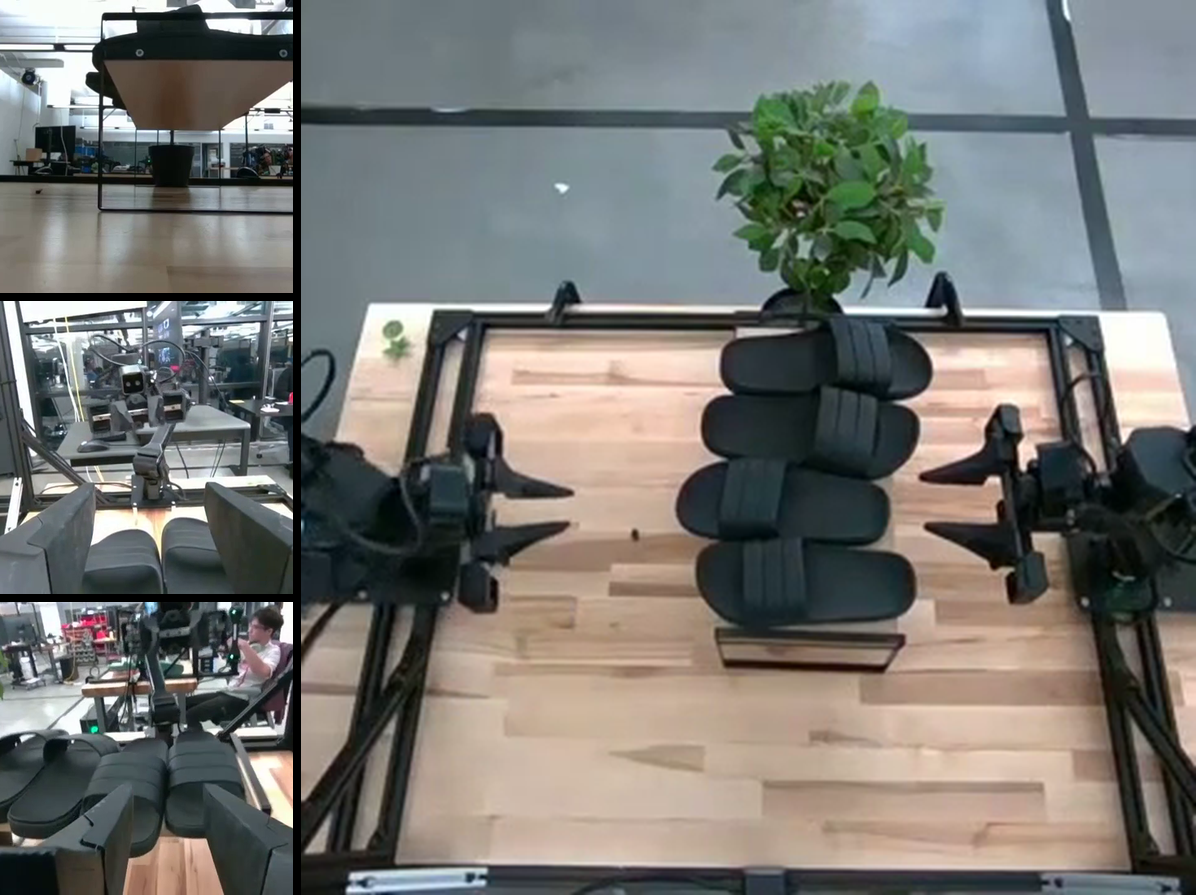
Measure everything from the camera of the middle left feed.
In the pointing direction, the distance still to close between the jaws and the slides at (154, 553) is 135 millimeters.
